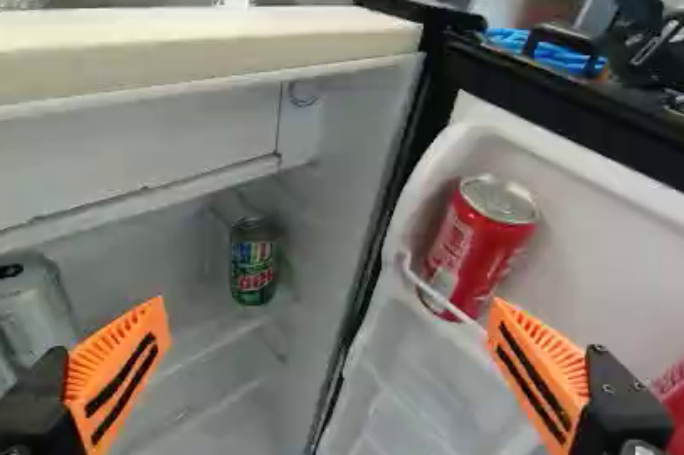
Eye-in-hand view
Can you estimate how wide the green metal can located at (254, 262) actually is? Roughly 0.064 metres
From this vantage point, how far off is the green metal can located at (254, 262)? Roughly 0.508 metres
